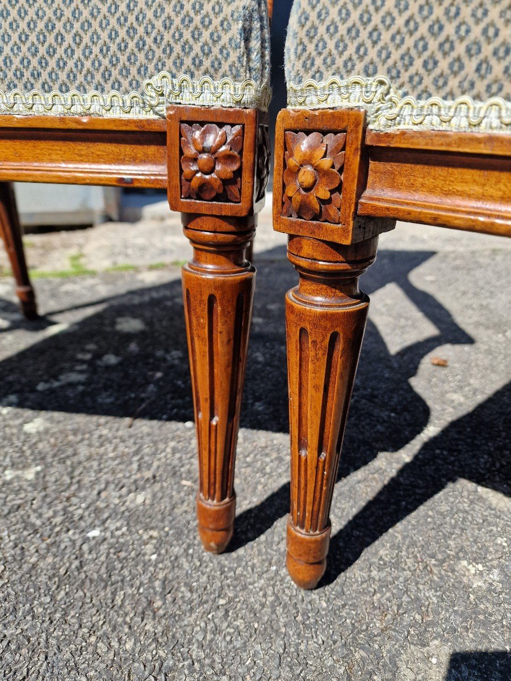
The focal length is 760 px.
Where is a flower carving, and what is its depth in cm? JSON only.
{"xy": [313, 176], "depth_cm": 45.0}
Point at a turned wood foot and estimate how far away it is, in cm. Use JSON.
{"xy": [319, 386], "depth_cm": 50.7}
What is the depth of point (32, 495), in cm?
68.4
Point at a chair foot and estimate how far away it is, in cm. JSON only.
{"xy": [215, 523], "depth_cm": 60.0}
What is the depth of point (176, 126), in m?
0.48
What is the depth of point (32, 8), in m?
0.48
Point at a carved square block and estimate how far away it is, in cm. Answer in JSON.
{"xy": [321, 176], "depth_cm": 44.9}
